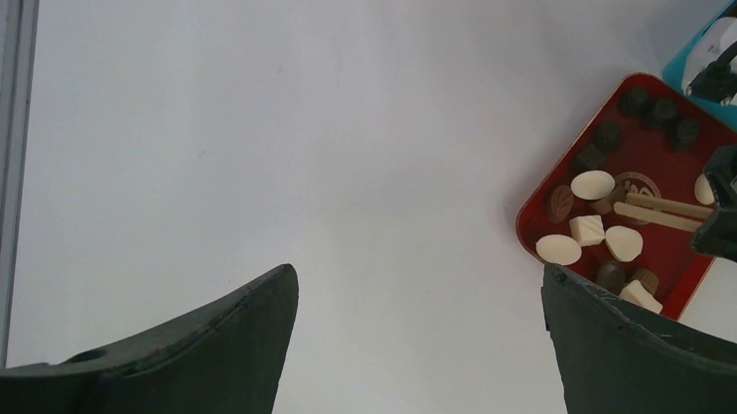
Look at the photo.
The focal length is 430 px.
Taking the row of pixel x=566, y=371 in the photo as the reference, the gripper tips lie above it.
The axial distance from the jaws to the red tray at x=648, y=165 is 23.7 centimetres.
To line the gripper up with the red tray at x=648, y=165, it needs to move 23.1 centimetres to the right.
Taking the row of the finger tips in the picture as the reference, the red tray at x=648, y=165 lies above it.
